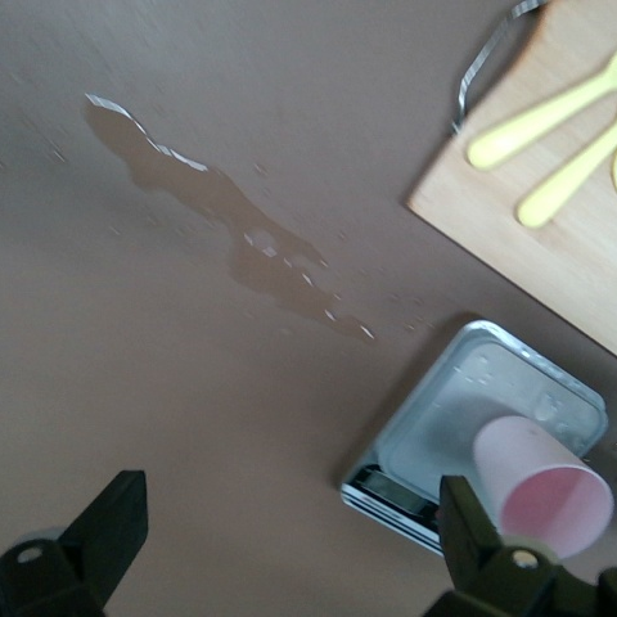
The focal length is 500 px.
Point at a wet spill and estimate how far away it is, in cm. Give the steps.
Position in the image: (271, 260)
Edges: (86, 109), (369, 341)
Apparent size = sqrt((369 - 86)**2 + (341 - 109)**2) = 366 px
True size ~ 27.9 cm
Distance = focal length * true size / apparent size = 500 * 27.9 / 366 = 38.1 cm
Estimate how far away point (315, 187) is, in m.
0.379
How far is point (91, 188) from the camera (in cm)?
37.8
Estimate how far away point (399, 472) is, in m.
0.412
